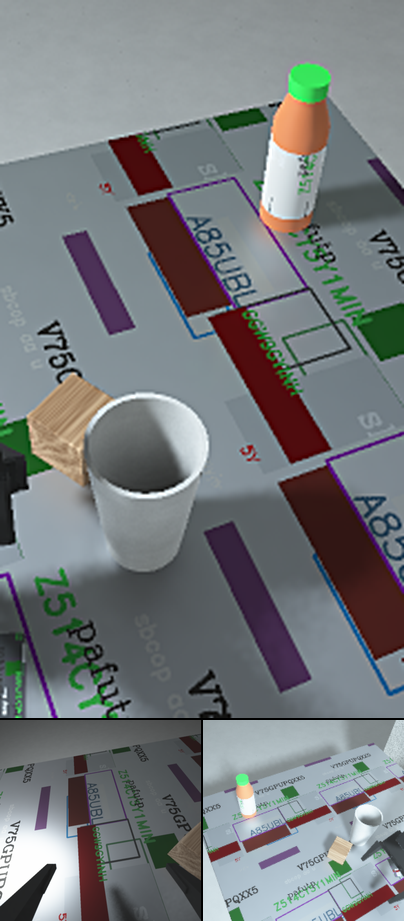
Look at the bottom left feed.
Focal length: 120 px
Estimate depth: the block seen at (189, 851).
~5.5 inches
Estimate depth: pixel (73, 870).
~7.0 inches
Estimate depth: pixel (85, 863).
~7.2 inches
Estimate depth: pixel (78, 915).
~5.9 inches
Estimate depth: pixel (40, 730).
~78.9 inches
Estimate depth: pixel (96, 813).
~9.0 inches
